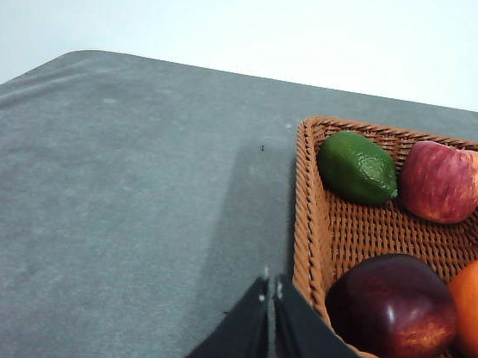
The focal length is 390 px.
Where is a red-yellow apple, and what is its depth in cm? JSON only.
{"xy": [443, 178], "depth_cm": 32.7}
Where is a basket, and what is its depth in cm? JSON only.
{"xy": [339, 232], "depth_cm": 33.5}
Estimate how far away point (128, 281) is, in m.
0.269
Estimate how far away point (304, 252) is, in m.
0.223
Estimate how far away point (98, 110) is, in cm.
49.2
